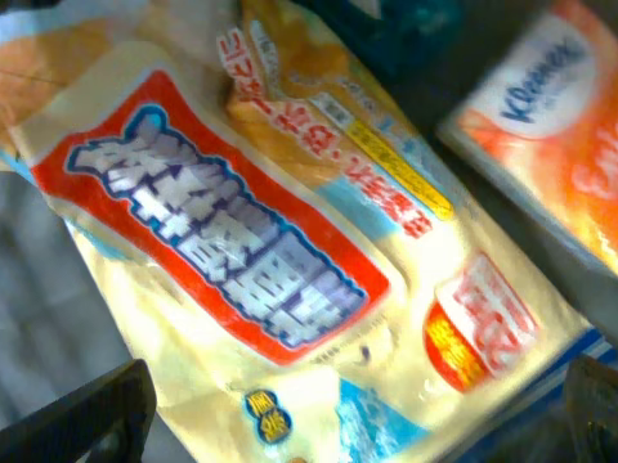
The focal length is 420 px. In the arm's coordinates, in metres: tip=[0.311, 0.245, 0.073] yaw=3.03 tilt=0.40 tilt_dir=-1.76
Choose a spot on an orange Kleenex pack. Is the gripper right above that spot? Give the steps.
Orange Kleenex pack: at (592, 154)
Spot straight below the gripper: (354, 320)
Offset right in the picture ≈ 0.065 m
Offset up in the picture ≈ 0.055 m
Picture right, in the arm's axes = (cos(yaw), sin(yaw)) = (cos(3.03), sin(3.03)) = (-0.994, 0.111)
Picture up, in the arm's axes = (-sin(yaw), cos(yaw)) = (-0.111, -0.994)
Move = offset right × picture right + offset up × picture up = 0.065 × (-0.994, 0.111) + 0.055 × (-0.111, -0.994) = (-0.071, -0.047) m
New position = tip + move = (0.311, 0.245) + (-0.071, -0.047) = (0.240, 0.198) m
Length of the move = √((-0.071)² + (-0.047)²) = 0.085 m
Lined up (within 0.02 m)? 0.085 ≥ 0.02, so no
